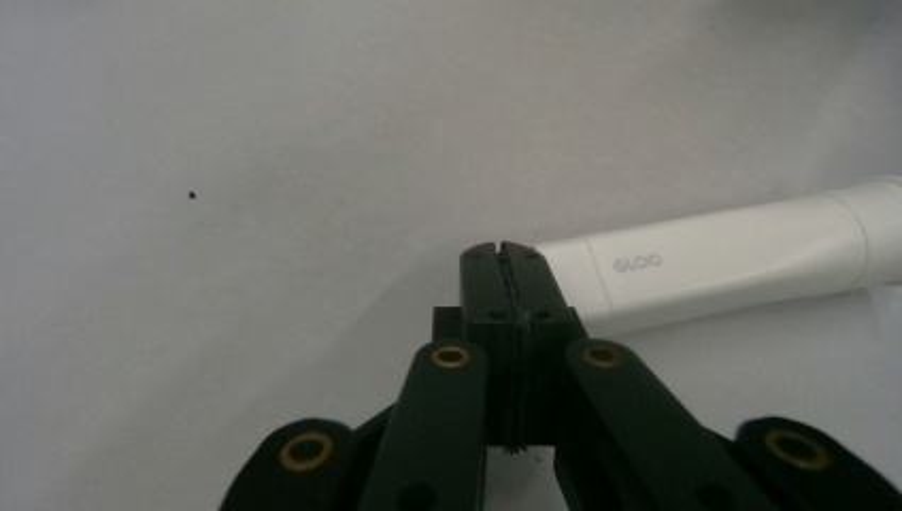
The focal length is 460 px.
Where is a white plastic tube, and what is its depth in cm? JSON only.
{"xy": [649, 275], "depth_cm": 8.9}
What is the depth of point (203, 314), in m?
0.108
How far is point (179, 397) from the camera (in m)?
0.098
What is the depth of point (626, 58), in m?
0.155
